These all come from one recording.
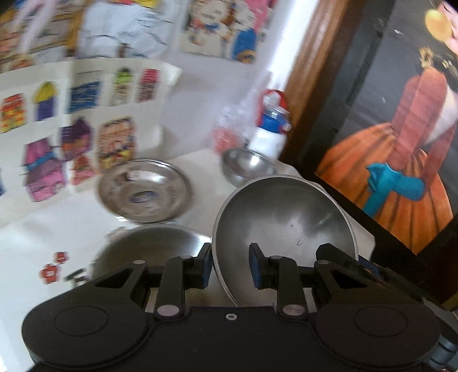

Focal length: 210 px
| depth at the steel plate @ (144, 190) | 367 millimetres |
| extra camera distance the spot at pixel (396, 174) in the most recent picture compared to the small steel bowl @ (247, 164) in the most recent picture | 124 millimetres |
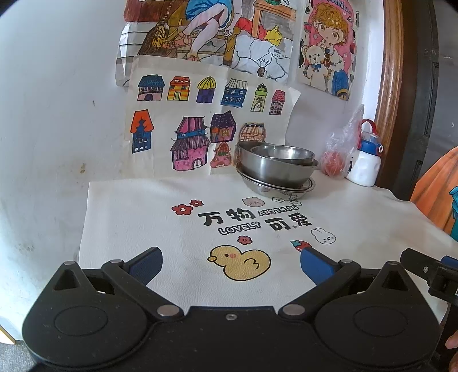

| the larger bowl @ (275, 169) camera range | 360 millimetres |
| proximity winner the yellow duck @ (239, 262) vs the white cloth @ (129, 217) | the yellow duck |
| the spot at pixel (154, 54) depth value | 302 millimetres |
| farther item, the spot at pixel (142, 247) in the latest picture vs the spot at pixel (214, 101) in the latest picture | the spot at pixel (214, 101) in the latest picture |
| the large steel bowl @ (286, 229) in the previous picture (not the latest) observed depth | 179 millimetres |
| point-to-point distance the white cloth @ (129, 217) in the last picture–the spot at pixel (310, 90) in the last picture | 519 millimetres |
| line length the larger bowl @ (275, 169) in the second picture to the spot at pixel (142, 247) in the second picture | 245 millimetres |
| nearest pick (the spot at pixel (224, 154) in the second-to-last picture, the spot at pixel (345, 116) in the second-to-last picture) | the spot at pixel (224, 154) in the second-to-last picture |
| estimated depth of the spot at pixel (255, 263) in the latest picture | 240 millimetres |
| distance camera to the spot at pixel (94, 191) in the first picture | 334 millimetres |
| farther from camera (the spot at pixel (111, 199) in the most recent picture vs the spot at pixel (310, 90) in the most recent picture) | the spot at pixel (310, 90) in the most recent picture |
